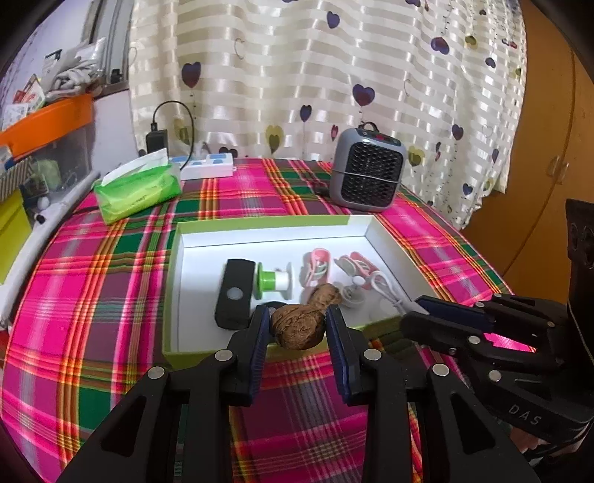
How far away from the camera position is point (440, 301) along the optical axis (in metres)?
0.127

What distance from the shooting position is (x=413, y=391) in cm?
6.2

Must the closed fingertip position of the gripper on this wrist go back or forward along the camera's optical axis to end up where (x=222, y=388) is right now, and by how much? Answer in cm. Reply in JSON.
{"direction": "back", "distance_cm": 6.5}

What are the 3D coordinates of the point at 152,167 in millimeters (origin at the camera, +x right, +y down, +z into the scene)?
(-224, -132, 287)

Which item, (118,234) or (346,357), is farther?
(118,234)

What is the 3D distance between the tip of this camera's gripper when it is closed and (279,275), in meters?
0.071

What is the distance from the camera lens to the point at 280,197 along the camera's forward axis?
36.2 cm

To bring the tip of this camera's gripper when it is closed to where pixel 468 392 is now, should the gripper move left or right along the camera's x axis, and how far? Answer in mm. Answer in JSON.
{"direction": "right", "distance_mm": 57}

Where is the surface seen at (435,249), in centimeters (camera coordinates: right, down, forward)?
(22.7, -0.5, 32.7)

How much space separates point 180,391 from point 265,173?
0.436m

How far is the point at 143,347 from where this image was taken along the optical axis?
146 mm

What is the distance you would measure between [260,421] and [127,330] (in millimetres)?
136

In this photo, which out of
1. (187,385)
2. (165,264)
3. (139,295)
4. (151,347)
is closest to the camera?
(187,385)

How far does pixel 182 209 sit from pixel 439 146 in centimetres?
81.8

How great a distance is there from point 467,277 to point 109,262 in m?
0.495

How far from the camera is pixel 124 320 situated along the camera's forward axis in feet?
0.518

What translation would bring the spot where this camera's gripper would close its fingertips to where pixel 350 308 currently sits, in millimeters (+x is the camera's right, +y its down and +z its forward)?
(52, 19, 82)

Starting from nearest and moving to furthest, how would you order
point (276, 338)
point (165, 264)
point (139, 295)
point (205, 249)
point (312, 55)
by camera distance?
point (276, 338) → point (139, 295) → point (165, 264) → point (205, 249) → point (312, 55)

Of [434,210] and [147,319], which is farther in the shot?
[434,210]

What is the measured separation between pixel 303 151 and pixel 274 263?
40.8cm

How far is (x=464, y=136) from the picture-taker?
621mm

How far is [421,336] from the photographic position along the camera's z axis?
0.116 meters

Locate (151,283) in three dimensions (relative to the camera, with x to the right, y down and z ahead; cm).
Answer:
(-14.6, 3.1, 19.6)

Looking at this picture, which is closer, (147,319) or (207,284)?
(147,319)

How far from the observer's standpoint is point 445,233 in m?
0.380

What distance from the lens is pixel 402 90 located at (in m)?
0.450

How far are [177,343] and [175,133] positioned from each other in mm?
453
